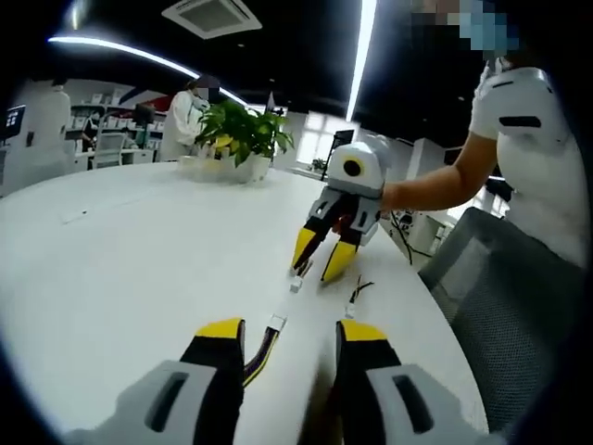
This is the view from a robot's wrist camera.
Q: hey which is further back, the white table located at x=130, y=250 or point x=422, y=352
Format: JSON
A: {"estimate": "white table located at x=130, y=250"}
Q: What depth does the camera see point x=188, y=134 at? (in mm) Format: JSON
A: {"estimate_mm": 1153}
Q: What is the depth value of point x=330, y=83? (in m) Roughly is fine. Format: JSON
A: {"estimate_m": 3.17}
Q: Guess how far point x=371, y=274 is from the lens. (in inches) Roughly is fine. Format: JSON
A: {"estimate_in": 11}
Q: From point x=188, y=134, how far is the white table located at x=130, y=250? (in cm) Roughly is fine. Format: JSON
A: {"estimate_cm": 135}
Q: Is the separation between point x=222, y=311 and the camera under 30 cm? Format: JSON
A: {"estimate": true}
